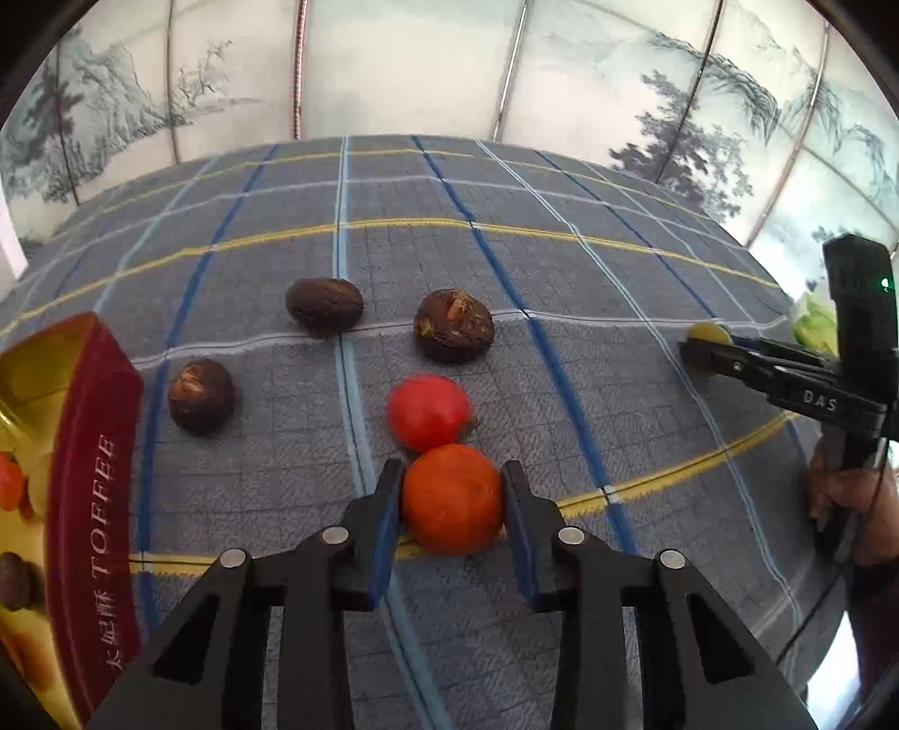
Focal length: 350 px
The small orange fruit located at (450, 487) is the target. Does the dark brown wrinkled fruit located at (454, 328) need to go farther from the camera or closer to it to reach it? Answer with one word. Closer.
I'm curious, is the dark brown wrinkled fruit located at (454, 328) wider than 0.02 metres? Yes.
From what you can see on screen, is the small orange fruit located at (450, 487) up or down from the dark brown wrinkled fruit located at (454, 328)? Down.
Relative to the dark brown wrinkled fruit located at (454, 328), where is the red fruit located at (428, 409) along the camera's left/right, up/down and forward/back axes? Left by 0.009 metres / down by 0.034 metres / back by 0.033 metres.
